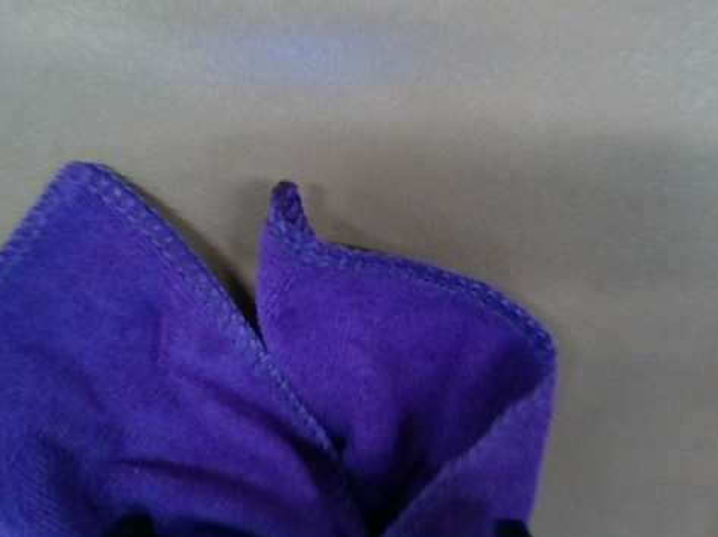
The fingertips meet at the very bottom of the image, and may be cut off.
Report fingertip-to-purple cloth at (325,466) range. No need to be exact.
=> 3 centimetres
